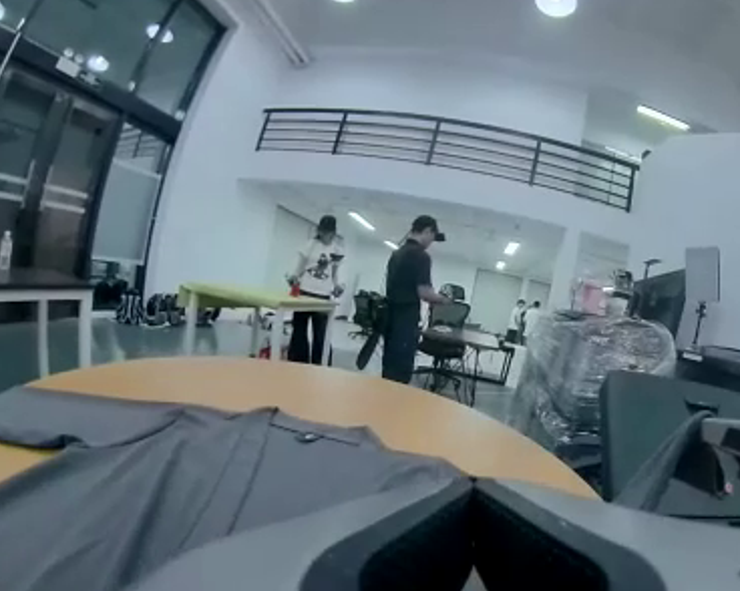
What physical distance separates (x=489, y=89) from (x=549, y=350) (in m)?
4.735

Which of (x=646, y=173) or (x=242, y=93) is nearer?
(x=646, y=173)

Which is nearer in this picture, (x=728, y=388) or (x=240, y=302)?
(x=728, y=388)

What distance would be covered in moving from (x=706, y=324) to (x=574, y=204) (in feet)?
8.174

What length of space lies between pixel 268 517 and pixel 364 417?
329 mm

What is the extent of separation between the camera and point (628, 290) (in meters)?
1.074

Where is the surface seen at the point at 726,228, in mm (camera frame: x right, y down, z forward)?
(2726, -662, 1331)

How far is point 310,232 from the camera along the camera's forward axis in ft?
25.209

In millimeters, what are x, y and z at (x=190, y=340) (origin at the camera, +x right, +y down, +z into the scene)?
(-1590, 359, 2642)

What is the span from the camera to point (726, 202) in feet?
4.408

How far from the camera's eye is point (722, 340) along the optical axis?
120.3 cm

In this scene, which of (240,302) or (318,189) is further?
(318,189)

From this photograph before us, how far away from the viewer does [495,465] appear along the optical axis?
1.450 feet

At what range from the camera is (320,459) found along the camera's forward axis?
1.375ft

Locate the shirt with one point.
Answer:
[121,473]

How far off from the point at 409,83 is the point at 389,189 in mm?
1960

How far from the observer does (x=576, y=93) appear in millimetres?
3625

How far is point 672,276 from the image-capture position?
5.590 feet
